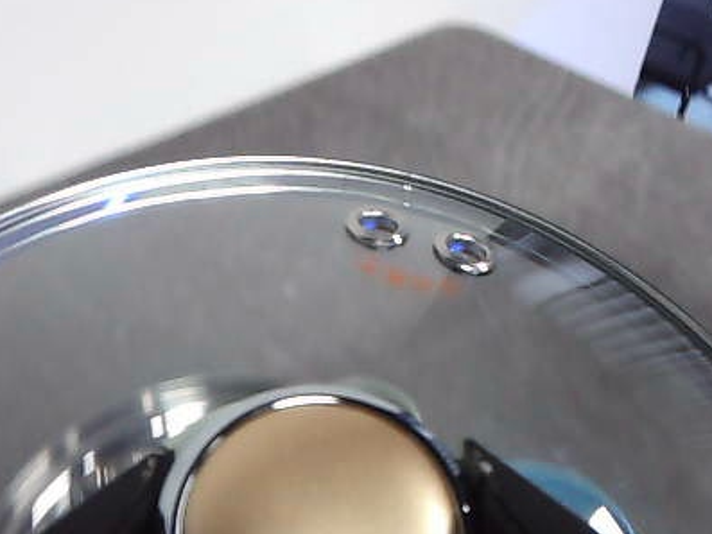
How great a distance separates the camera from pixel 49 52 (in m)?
0.766

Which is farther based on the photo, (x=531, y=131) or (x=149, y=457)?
(x=531, y=131)

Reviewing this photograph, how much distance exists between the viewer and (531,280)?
201 millimetres

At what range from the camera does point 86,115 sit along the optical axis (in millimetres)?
832

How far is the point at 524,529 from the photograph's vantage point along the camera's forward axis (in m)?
0.098

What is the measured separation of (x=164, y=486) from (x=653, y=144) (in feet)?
3.056

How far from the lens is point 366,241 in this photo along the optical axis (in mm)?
205

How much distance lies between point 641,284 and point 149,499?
0.454ft

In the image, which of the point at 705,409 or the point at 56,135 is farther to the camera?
the point at 56,135

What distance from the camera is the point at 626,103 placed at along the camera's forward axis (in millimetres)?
1018

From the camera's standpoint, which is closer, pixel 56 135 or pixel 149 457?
pixel 149 457

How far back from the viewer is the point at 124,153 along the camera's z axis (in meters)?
0.884

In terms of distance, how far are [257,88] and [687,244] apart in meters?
0.508

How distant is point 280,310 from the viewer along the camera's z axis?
19.3 centimetres

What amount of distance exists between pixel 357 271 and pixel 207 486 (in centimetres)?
10.5

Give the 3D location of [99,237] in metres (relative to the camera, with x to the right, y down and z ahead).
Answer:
(-0.061, -0.007, 0.192)

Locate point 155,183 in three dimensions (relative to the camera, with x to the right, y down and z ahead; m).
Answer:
(-0.050, -0.021, 0.201)

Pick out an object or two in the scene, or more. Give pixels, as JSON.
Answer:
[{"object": "lid", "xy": [269, 325]}]
